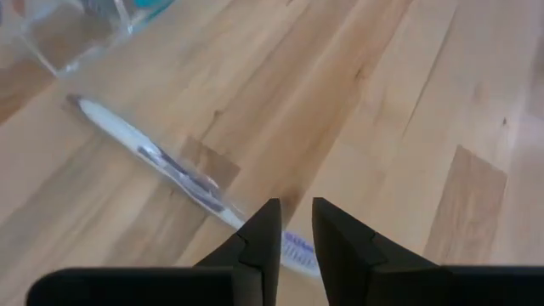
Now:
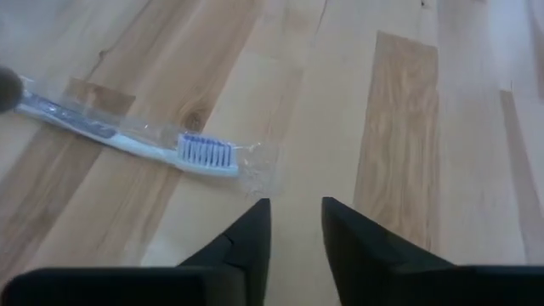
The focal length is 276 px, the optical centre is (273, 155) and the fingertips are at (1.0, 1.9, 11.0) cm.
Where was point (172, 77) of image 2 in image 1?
[273, 154]
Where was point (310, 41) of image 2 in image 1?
[397, 144]
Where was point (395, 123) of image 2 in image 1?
[453, 247]
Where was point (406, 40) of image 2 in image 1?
[480, 160]
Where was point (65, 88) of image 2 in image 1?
[182, 145]
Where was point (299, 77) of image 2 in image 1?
[380, 181]
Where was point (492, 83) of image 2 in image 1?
out of view
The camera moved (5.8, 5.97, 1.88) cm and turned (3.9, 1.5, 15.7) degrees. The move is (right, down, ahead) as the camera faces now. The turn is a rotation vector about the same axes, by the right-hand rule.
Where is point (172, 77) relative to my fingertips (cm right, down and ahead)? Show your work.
In image 1: (273, 154)
Lens distortion: small
With the camera's turn undone = (273, 154) rotated by (-3.9, -1.5, -15.7) degrees = (268, 174)
Disparity in y = 174 - 77 = 97 px
Pixels from centre = 174 - 155 = 19 px
Depth = (focal length · move down - pixels from centre · move ahead) / disparity = (276 · 5.97 - 19 · 1.88) / 97 = (1647.72 - 35.72) / 97 = 1612 / 97 = 16.6 cm
Right of the camera = (x - centre x) · depth / focal length = (172 - 273) · 16.6 / 276 = -6.1 cm
Down from the camera = (y - centre y) · depth / focal length = (77 - 155) · 16.6 / 276 = -4.7 cm
From the fingertips = (right, down, depth) - fingertips = (-6.1, -4.7, 16.6) - (1.0, 1.9, 11.0) = (-7.1, -6.6, 5.6) cm
Between the fingers? no
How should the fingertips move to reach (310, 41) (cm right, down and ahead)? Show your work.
In image 1: (397, 144)
Lens distortion: small
With the camera's turn undone = (397, 144) rotated by (-3.9, -1.5, -15.7) degrees = (383, 131)
Disparity in y = 131 - 41 = 90 px
Pixels from centre = 131 - 155 = -24 px
Depth = (focal length · move down - pixels from centre · move ahead) / disparity = (276 · 5.97 - (-24) · 1.88) / 90 = (1647.72 - (-45.12)) / 90 = 1692.84 / 90 = 18.8 cm
Right of the camera = (x - centre x) · depth / focal length = (310 - 273) · 18.8 / 276 = 2.5 cm
Down from the camera = (y - centre y) · depth / focal length = (41 - 155) · 18.8 / 276 = -7.8 cm
From the fingertips = (right, down, depth) - fingertips = (2.5, -7.8, 18.8) - (1.0, 1.9, 11.0) = (1.5, -9.7, 7.8) cm
Between the fingers? no
